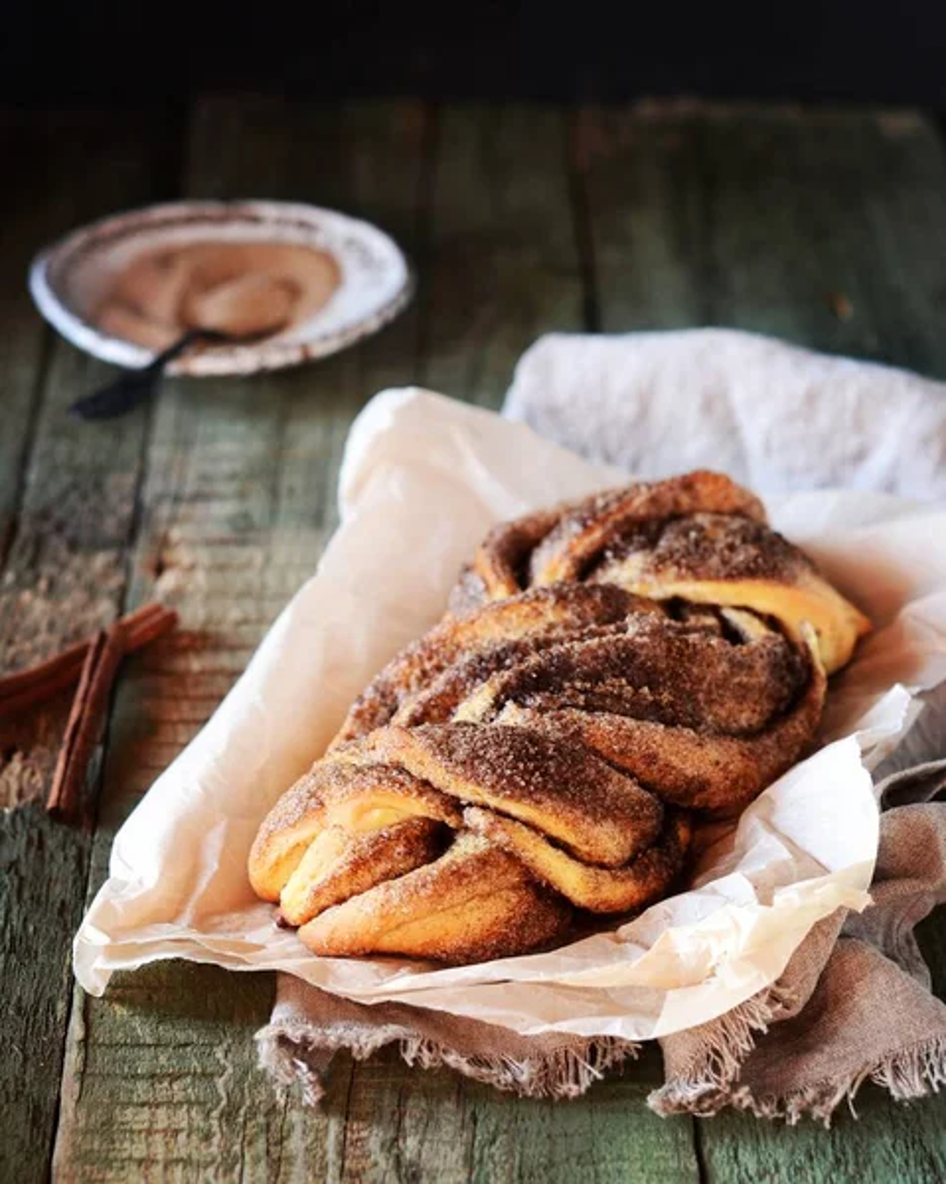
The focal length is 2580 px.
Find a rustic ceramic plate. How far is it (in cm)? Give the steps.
Position in the image: (224, 222)
Edge pixels: (30, 277), (409, 277)
Size in pixels = 409 - 30 = 379 px
Physical size ~ 18.7 cm
Depth = focal length * physical size / size in pixels = 2580 * 18.7 / 379 = 127.3 cm
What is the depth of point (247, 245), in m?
1.31
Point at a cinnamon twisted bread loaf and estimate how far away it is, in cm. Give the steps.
Position in the image: (563, 727)
Edge pixels: (291, 922), (794, 549)
Size in pixels = sqrt((794 - 291)**2 + (922 - 549)**2) = 626 px
Physical size ~ 22.1 cm
Depth = focal length * physical size / size in pixels = 2580 * 22.1 / 626 = 91.1 cm
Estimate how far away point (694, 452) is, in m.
1.17
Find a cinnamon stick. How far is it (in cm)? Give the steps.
Position in the image: (85, 721)
Edge pixels: (58, 815), (117, 622)
Size in pixels = sqrt((117 - 58)**2 + (815 - 622)**2) = 202 px
Physical size ~ 8.0 cm
Depth = focal length * physical size / size in pixels = 2580 * 8.0 / 202 = 102.2 cm
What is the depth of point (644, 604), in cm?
96.5
